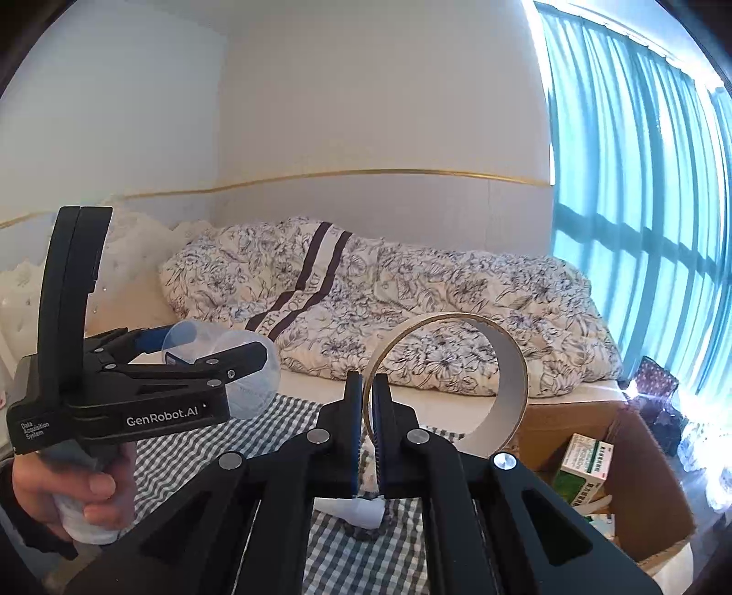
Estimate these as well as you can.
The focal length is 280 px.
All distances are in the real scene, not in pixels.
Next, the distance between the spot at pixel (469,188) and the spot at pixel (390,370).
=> ~97.9 centimeters
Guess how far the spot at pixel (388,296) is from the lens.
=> ~92.2 centimeters
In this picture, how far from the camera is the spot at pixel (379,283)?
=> ~98.3 centimeters
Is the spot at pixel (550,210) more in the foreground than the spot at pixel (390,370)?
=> no
